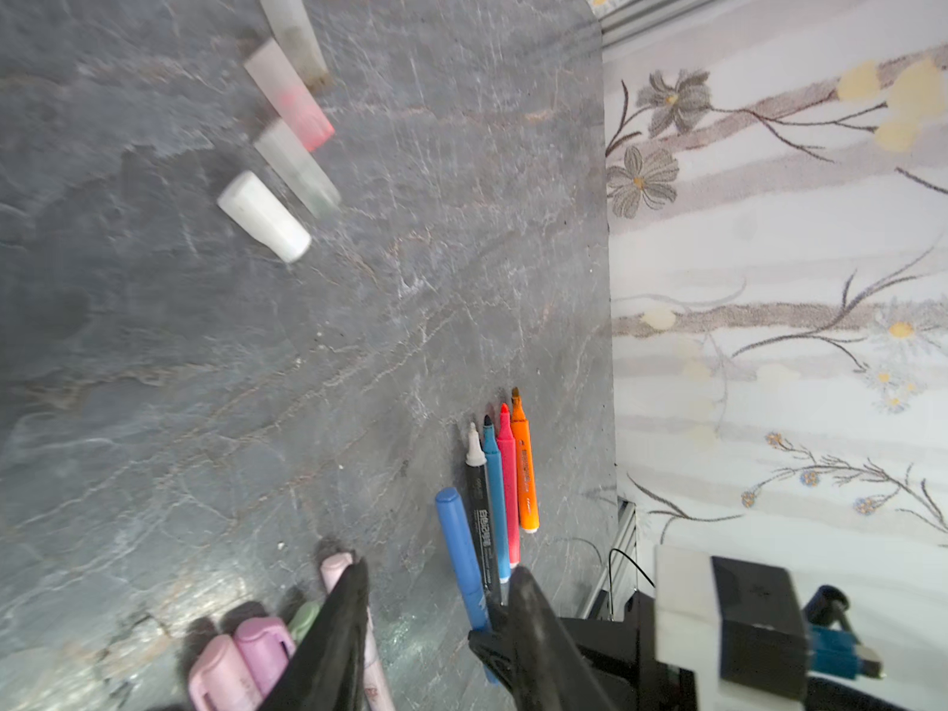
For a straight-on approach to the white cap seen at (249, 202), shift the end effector 0.067 metres left and 0.069 metres up.
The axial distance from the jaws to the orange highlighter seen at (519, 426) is 0.205 metres.
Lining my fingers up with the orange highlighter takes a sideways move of 0.069 metres right.
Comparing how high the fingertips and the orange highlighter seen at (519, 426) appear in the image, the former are lower.
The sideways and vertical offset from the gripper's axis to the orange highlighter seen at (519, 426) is 0.069 metres right and 0.109 metres down.
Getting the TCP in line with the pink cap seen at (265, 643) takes 0.065 metres left and 0.072 metres down.
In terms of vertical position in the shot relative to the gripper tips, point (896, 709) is further down.
